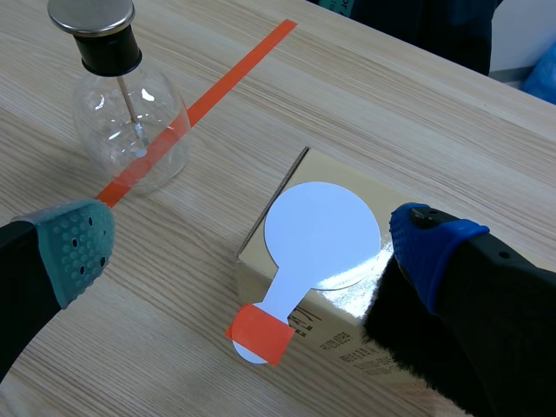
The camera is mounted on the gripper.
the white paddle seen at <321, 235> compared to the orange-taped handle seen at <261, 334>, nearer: The orange-taped handle
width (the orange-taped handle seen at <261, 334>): 2.1cm
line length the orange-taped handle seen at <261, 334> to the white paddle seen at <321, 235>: 6.5cm
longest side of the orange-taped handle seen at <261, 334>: 3.0cm
